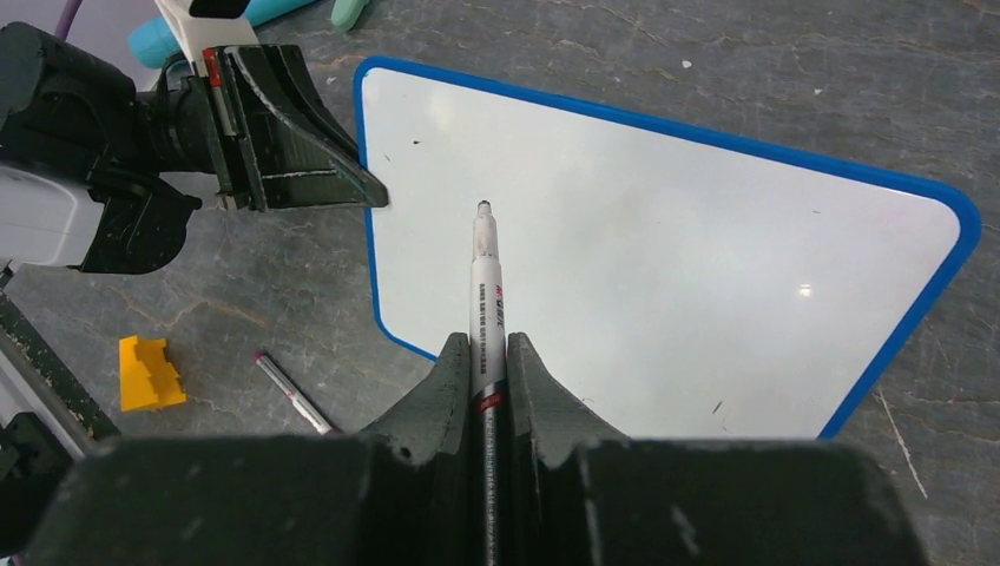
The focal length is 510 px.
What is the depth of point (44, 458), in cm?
46.7
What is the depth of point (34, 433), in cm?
47.7
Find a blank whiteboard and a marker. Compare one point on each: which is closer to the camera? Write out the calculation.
Blank whiteboard: pixel (730, 265), depth ≈ 23.2 cm
Marker: pixel (487, 333), depth ≈ 13.3 cm
Depths: 13.3 < 23.2
Closer: marker
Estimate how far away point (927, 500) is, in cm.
31.4
